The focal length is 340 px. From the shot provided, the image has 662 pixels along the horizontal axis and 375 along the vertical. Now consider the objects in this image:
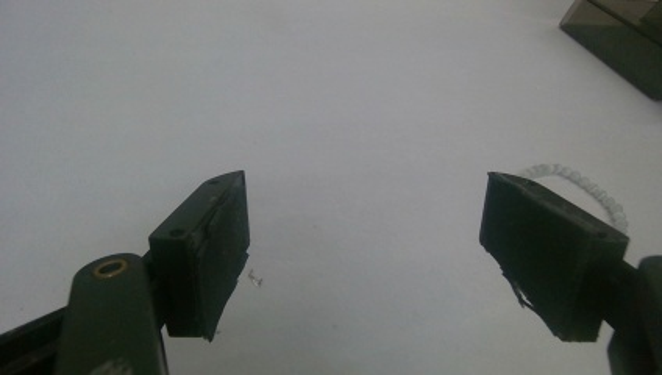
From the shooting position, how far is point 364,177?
191 mm

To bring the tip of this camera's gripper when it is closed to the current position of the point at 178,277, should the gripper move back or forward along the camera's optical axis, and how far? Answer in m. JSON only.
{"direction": "back", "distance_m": 0.044}

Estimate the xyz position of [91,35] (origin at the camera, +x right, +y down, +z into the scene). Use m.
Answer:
(-0.169, -0.107, 0.236)

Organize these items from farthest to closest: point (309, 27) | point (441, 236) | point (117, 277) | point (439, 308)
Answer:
point (309, 27) > point (441, 236) > point (439, 308) > point (117, 277)

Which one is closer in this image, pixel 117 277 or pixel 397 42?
pixel 117 277

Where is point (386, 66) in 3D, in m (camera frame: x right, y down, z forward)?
(0.044, -0.097, 0.270)

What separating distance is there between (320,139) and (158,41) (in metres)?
0.148

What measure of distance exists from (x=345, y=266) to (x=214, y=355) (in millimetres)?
64

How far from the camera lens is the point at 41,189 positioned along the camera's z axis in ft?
0.508

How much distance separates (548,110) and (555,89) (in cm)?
3.8

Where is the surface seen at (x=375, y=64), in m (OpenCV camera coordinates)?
(0.035, -0.097, 0.269)

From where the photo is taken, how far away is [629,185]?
22.4 cm

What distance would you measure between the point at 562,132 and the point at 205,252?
27.4 centimetres

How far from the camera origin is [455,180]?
0.658 ft

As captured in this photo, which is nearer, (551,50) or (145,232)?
(145,232)

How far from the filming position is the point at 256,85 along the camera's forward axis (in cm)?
22.9

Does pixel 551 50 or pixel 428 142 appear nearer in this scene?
pixel 428 142

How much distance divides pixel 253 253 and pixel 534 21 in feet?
1.366

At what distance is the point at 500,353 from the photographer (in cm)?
14.0

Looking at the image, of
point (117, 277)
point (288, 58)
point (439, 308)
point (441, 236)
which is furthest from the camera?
point (288, 58)

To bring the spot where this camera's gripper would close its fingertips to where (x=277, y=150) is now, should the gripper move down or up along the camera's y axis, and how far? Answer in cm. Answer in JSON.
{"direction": "up", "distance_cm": 2.3}

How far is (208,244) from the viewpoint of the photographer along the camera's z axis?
0.236 feet

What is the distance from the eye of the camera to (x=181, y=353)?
12.3 cm

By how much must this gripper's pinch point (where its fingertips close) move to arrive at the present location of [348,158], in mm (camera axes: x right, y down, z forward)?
(0, -19, 87)

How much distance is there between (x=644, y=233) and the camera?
19.7 centimetres

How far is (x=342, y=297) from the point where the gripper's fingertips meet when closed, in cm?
5.7

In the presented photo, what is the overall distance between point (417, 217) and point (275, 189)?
0.076 metres
